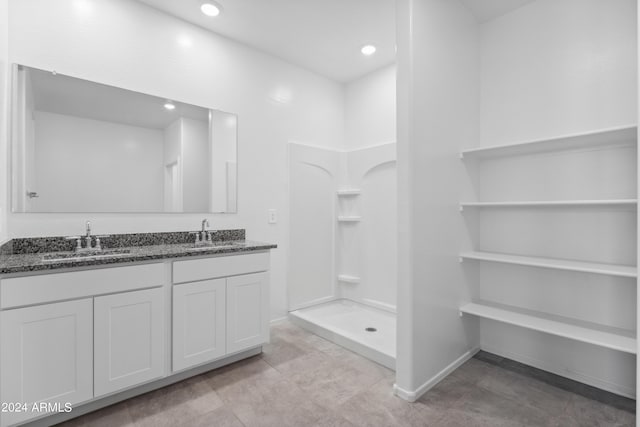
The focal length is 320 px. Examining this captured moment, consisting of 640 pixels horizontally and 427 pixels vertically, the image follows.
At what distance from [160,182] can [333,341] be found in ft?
6.37

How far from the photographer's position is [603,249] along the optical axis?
2100 mm

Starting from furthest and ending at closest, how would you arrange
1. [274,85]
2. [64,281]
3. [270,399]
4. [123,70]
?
[274,85]
[123,70]
[270,399]
[64,281]

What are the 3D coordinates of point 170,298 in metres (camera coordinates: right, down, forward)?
(-0.95, 0.54, 2.06)

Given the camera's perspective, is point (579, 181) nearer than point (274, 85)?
Yes

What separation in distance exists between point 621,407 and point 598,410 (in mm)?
157

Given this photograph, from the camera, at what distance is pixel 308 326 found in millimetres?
3084

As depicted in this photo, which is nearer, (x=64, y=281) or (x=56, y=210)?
(x=64, y=281)

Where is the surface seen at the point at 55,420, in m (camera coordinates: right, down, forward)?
(-1.41, 1.10, 1.72)

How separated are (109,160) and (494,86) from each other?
2986 millimetres

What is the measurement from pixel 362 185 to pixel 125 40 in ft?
8.10

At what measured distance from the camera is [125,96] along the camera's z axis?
2.36 metres

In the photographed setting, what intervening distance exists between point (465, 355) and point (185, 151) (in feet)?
9.02

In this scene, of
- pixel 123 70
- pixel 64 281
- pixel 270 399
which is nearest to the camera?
pixel 64 281

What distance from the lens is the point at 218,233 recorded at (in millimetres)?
2791

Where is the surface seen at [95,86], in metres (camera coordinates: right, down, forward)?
(-1.56, -0.88, 2.25)

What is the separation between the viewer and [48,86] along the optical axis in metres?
2.09

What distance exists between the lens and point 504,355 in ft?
8.34

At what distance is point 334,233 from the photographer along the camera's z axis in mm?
3760

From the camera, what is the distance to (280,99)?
10.8 ft

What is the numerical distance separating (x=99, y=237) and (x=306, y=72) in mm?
2532

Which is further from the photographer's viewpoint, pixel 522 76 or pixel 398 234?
pixel 522 76

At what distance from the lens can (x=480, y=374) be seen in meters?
2.29
